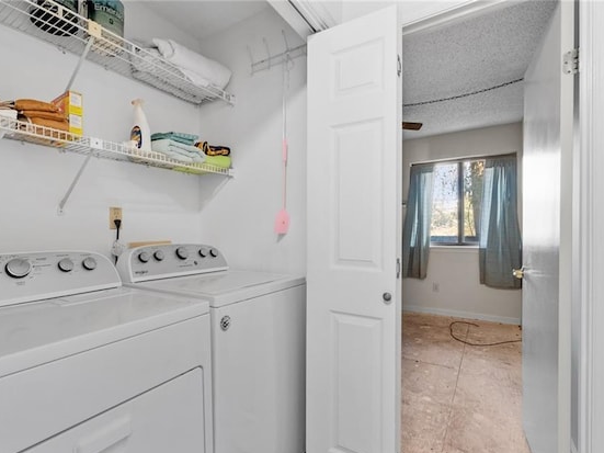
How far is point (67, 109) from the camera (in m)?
1.305
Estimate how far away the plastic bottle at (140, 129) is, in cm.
160.6
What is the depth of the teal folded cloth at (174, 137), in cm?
170.6
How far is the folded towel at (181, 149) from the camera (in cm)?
167.9
